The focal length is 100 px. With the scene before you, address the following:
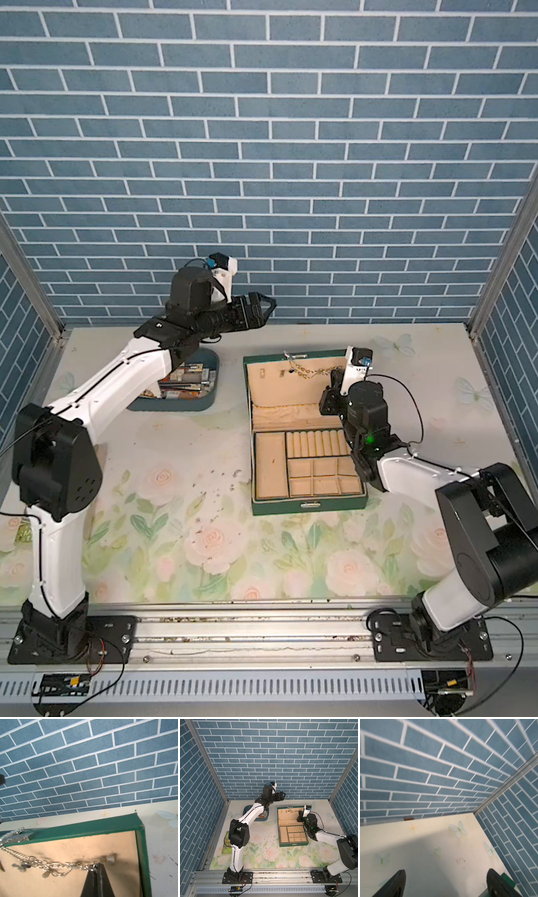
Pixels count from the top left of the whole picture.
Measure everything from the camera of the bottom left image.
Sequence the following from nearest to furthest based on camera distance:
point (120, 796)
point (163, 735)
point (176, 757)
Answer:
point (163, 735) → point (176, 757) → point (120, 796)

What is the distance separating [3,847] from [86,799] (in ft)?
1.185

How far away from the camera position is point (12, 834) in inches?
5.12

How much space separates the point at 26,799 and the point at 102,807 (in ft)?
1.289

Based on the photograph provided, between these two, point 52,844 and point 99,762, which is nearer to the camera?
point 52,844

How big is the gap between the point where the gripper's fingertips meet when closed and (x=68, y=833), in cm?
4.0

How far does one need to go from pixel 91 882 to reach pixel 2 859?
0.469ft

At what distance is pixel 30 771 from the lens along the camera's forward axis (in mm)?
435

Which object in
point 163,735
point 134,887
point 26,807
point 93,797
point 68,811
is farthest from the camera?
point 26,807

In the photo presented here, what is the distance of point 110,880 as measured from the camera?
0.114 meters

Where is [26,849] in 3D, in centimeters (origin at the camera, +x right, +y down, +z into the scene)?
(-7.9, 4.9, 12.9)

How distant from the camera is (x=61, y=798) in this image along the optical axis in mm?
493

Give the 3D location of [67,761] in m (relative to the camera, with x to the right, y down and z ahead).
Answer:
(-0.079, -0.161, 0.381)

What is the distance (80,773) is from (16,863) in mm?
331

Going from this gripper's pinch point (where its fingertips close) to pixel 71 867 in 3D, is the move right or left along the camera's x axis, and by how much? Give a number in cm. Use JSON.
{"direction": "left", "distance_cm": 2.7}

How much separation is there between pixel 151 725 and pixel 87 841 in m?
0.341

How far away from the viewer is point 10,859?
0.140 m

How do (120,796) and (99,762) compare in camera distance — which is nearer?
(99,762)

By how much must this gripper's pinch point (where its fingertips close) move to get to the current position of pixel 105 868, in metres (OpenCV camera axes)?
(0.013, 0.009, 0.015)

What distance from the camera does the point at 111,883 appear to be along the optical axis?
11.5 centimetres

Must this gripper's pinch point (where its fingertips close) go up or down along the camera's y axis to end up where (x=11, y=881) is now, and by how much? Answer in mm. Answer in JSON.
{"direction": "down", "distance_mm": 49}

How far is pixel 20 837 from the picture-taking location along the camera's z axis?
11.7 centimetres

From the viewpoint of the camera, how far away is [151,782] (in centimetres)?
36.0

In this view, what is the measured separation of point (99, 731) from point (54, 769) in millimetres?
211

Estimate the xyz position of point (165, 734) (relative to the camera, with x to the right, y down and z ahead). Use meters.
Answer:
(0.217, -0.191, 0.275)

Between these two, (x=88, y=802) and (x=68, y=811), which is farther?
(x=68, y=811)

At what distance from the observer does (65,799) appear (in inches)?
19.26
